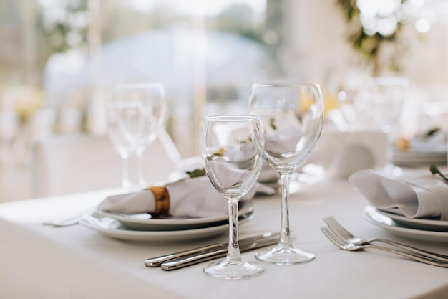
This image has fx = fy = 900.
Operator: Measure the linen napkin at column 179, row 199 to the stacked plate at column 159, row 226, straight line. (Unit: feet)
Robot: 0.3
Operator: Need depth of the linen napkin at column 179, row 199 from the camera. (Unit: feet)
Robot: 4.6
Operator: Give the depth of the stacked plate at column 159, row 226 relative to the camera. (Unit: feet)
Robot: 4.4
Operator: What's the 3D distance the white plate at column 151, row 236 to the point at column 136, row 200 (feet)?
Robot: 0.3
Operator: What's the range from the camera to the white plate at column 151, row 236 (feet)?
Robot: 4.2
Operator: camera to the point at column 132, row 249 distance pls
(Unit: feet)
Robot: 4.3
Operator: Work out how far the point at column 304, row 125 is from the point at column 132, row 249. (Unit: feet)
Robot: 1.0
